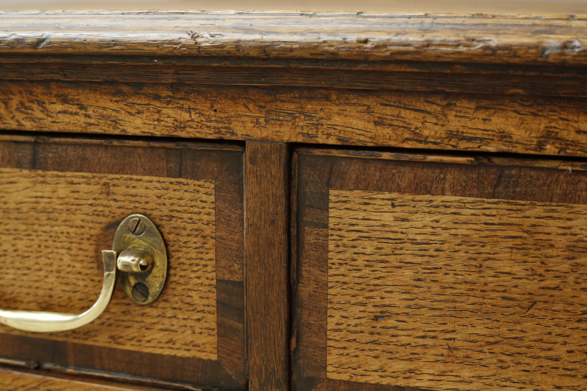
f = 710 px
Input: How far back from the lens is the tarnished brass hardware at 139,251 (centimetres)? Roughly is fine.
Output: Roughly 32 centimetres
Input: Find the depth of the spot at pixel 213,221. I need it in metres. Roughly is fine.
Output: Roughly 0.32 metres
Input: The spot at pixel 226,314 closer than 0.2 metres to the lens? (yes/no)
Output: No
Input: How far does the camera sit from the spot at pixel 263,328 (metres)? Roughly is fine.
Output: Roughly 0.32 metres
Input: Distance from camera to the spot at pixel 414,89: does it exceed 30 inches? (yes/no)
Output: No
